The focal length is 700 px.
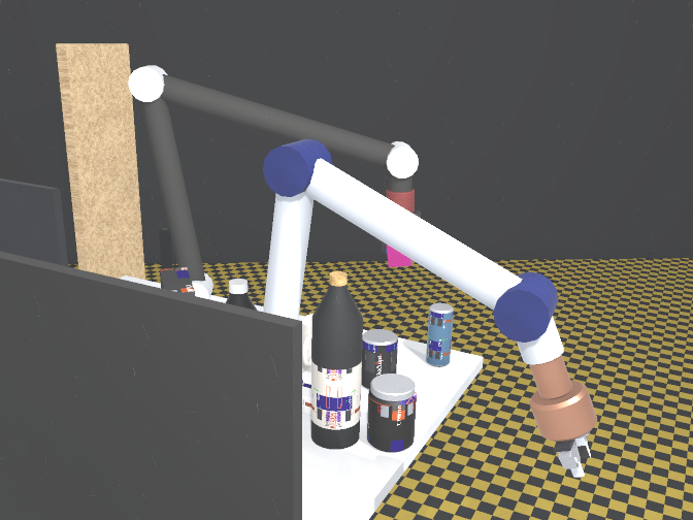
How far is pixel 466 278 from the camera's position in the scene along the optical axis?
0.896 m

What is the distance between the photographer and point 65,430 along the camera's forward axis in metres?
1.005

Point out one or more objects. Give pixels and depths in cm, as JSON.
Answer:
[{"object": "jar", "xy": [391, 413], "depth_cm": 120.0}, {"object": "can", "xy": [439, 334], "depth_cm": 151.8}, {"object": "bottle", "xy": [336, 366], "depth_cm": 118.7}]

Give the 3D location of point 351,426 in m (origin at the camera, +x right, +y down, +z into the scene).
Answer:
(0.008, 0.292, 1.234)

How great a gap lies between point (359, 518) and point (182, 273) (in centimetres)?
66.4

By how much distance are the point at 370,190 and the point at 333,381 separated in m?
0.393

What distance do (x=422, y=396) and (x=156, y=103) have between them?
83.5cm

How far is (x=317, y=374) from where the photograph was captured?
1.207 metres

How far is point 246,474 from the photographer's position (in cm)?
85.9

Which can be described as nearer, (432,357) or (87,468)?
(87,468)

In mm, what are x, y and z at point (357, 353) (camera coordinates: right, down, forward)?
(19, 159, 1198)

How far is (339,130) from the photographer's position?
1.568 metres

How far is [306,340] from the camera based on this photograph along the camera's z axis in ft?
4.795

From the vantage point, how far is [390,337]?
142.4 centimetres

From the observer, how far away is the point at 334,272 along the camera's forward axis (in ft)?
3.897

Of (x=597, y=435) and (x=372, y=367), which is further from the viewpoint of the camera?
(x=597, y=435)

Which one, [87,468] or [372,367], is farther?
[372,367]

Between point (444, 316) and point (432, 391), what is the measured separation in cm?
16.6
